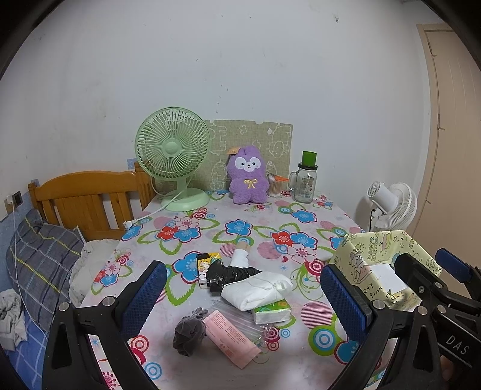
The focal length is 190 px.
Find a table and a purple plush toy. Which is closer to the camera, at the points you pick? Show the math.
Table: pixel (301, 237), depth ~ 46.5 cm
Purple plush toy: pixel (248, 177), depth ~ 62.4 cm
Depths: 46.5 < 62.4
Closer to the camera: table
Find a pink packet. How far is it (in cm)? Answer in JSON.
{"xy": [230, 337], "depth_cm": 21.0}
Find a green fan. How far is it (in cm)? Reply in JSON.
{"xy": [174, 159], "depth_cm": 46.9}
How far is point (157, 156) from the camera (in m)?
0.453
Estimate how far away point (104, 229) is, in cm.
74.0
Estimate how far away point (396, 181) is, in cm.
84.4
